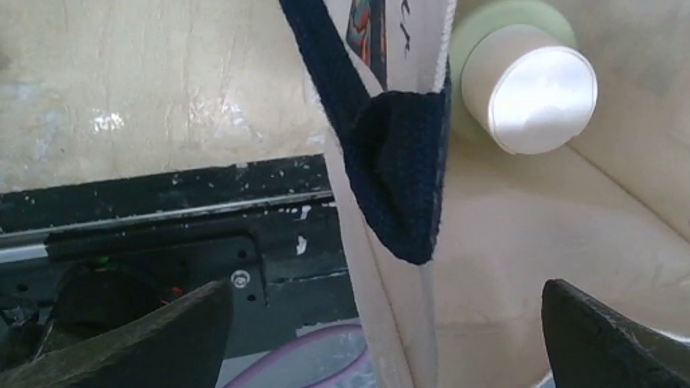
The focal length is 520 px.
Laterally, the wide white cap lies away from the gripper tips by 2 inches to the right.
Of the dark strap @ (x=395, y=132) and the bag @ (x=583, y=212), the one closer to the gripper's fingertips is the dark strap.
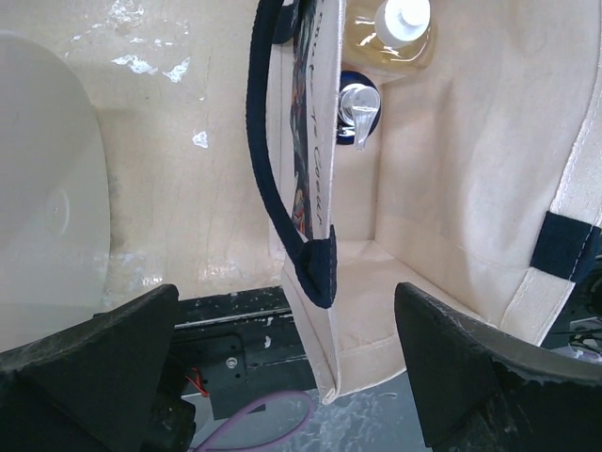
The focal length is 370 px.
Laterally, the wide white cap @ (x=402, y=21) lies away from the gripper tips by 3 inches to the right.
